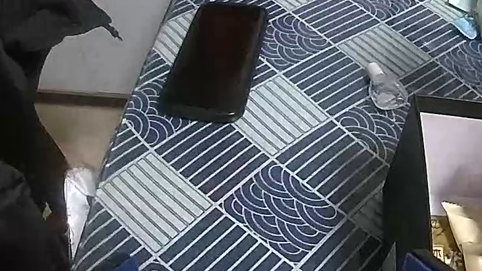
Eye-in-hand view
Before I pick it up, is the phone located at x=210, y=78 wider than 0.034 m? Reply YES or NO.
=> YES
